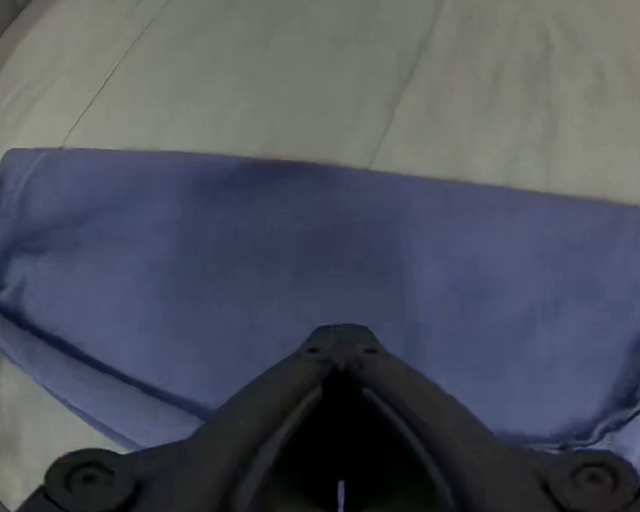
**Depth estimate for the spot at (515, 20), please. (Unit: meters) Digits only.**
0.199

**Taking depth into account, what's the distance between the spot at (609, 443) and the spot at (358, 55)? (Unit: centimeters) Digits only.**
26.2

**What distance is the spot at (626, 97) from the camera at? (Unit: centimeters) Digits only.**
16.3

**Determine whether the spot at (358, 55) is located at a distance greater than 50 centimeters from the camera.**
Nope.

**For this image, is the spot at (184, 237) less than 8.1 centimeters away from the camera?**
Nope.

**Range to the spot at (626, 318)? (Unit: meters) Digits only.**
0.129

